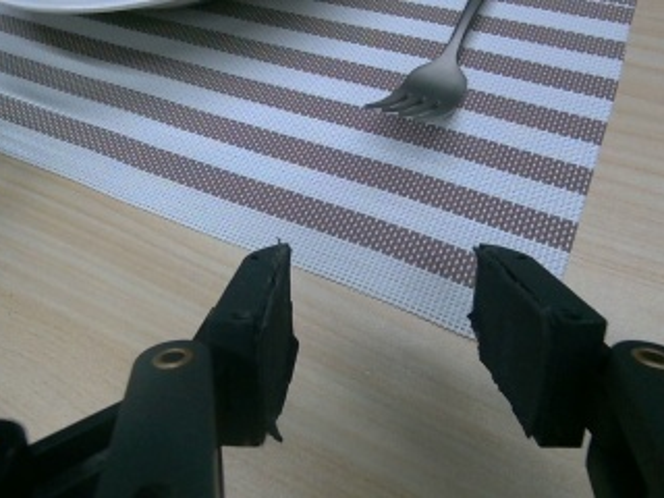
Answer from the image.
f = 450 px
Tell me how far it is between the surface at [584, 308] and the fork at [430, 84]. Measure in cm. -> Approximately 12.3 centimetres.
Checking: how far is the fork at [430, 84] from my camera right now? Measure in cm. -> Roughly 16.9 centimetres from the viewpoint.
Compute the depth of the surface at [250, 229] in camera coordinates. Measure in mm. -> I'd say 153 millimetres.
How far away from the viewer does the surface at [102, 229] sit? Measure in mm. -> 161 millimetres, roughly.
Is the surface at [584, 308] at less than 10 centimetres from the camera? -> Yes
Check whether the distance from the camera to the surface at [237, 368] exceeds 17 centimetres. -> No
